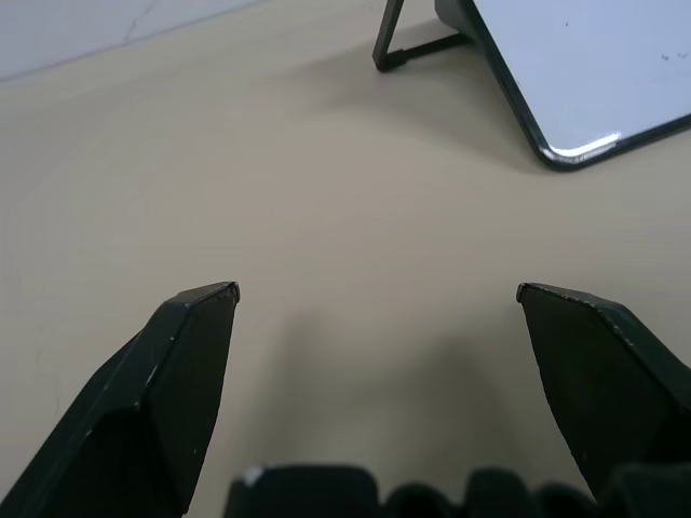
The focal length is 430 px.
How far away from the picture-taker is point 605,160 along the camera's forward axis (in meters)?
0.159

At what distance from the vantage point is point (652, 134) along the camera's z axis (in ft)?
0.515

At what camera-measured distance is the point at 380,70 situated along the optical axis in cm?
22.6

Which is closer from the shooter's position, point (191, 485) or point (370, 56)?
point (191, 485)

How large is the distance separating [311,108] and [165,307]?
0.169 metres

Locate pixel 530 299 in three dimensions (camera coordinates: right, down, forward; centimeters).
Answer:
(4.3, 0.8, 9.7)

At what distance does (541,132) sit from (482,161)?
24mm

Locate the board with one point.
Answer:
[584,76]

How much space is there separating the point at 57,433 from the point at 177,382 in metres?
0.016

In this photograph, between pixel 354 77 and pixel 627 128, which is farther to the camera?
pixel 354 77

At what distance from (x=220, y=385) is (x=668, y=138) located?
18.5cm

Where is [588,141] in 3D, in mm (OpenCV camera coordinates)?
(91, -45, 156)

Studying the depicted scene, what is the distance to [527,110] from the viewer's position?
15.8 cm

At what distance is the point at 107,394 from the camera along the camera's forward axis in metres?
0.059

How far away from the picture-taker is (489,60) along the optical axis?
0.164 meters

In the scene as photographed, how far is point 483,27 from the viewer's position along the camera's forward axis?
165mm

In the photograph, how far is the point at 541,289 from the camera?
0.305ft
